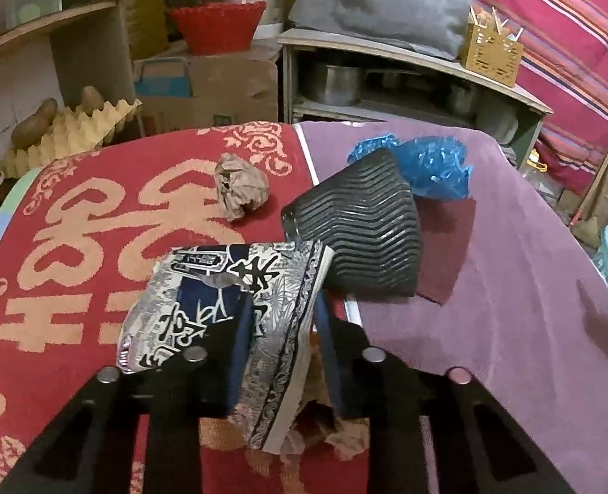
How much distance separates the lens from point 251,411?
100 mm

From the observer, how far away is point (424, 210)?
0.193m

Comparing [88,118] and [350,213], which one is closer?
[350,213]

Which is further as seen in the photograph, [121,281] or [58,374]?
[121,281]

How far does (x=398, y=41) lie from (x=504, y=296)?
2.281ft

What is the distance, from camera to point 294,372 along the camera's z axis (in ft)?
0.343

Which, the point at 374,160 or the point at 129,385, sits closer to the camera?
the point at 129,385

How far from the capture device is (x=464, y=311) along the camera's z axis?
18.4 centimetres

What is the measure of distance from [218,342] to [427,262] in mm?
151

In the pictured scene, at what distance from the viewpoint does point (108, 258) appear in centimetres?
18.9

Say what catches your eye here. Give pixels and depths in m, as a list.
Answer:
- blue-and-white printed snack wrapper (282, 322): 0.112 m
- black ribbed paper cup (358, 245): 0.151 m
- crumpled brown paper ball (241, 193): 0.201 m
- egg tray (67, 132): 0.426 m
- dark red card (447, 254): 0.186 m
- blue plastic bag (429, 165): 0.145 m

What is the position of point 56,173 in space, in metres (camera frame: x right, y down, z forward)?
(-0.298, -0.085, 0.247)

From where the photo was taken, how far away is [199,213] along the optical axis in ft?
0.749

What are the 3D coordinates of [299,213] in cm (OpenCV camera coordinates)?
(-0.3, -1.9, 15.9)

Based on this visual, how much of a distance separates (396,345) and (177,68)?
64.8 centimetres

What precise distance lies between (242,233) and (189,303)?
0.106m

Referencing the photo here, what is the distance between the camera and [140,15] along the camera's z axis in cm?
47.2

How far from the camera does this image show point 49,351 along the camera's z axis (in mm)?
131
